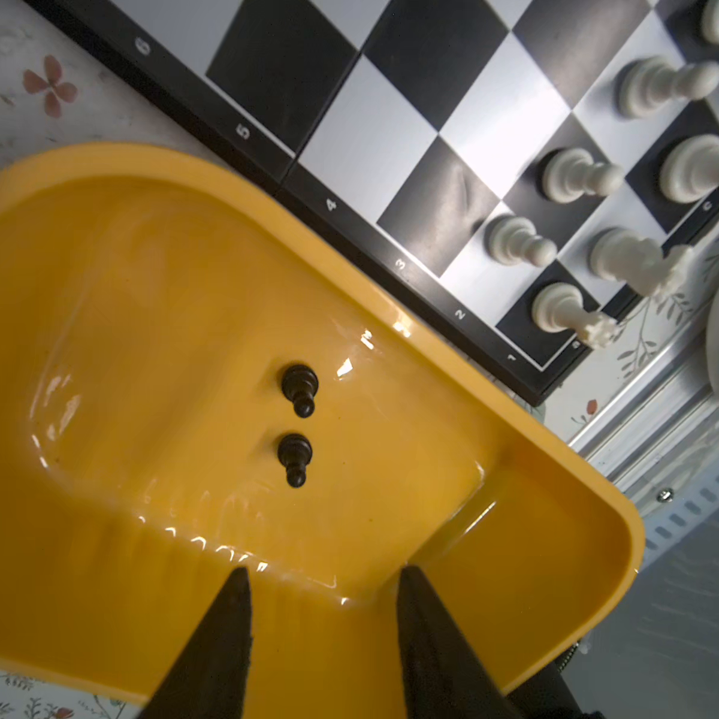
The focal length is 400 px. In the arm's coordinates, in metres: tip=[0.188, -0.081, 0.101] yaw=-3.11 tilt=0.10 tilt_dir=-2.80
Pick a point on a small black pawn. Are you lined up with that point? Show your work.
Small black pawn: at (293, 453)
Where the gripper would land: (302, 425)
Offset right in the image: about -0.004 m
Offset up in the image: about -0.023 m
Image right, in the arm's axes = (cos(yaw), sin(yaw)) = (cos(-3.11), sin(-3.11)) = (-1.000, -0.032)
Image up, in the arm's axes = (-sin(yaw), cos(yaw)) = (0.032, -1.000)
Move = offset right * image right + offset up * image up = -0.004 * (-1.000, -0.032) + (-0.023) * (0.032, -1.000) = (0.003, 0.023) m
New position = tip + move = (0.188, -0.081) + (0.003, 0.023) = (0.191, -0.058) m
Length of the move = sqrt(0.003^2 + 0.023^2) = 0.023 m
Lined up (within 0.02 m)? 0.023 >= 0.02, so no
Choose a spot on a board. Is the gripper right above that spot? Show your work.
Board: at (396, 113)
Where the gripper would land: (302, 425)
Offset right in the image: about 0.031 m
Offset up in the image: about 0.098 m
Image right, in the arm's axes = (cos(yaw), sin(yaw)) = (cos(-3.11), sin(-3.11)) = (-1.000, -0.032)
Image up, in the arm's axes = (-sin(yaw), cos(yaw)) = (0.032, -1.000)
Move = offset right * image right + offset up * image up = 0.031 * (-1.000, -0.032) + 0.098 * (0.032, -1.000) = (-0.028, -0.099) m
New position = tip + move = (0.188, -0.081) + (-0.028, -0.099) = (0.160, -0.180) m
Length of the move = sqrt((-0.028)^2 + (-0.099)^2) = 0.103 m
Lined up (within 0.02 m)? 0.103 >= 0.02, so no
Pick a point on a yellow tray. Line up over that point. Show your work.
Yellow tray: at (61, 485)
Where the gripper would land: (302, 425)
Offset right in the image: about -0.103 m
Offset up in the image: about -0.034 m
Image right, in the arm's axes = (cos(yaw), sin(yaw)) = (cos(-3.11), sin(-3.11)) = (-1.000, -0.032)
Image up, in the arm's axes = (-sin(yaw), cos(yaw)) = (0.032, -1.000)
Move = offset right * image right + offset up * image up = -0.103 * (-1.000, -0.032) + (-0.034) * (0.032, -1.000) = (0.102, 0.037) m
New position = tip + move = (0.188, -0.081) + (0.102, 0.037) = (0.290, -0.044) m
Length of the move = sqrt(0.102^2 + 0.037^2) = 0.109 m
Lined up to begin with (within 0.02 m)? 0.109 >= 0.02, so no
